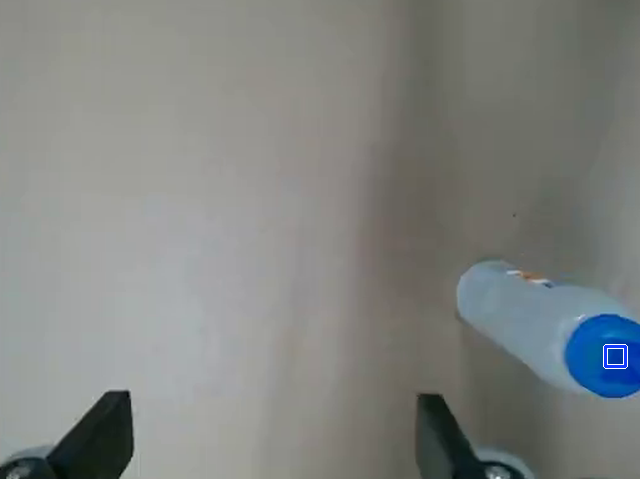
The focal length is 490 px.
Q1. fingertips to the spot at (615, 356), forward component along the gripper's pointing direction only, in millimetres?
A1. 196 mm.

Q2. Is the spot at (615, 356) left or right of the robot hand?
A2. Right.

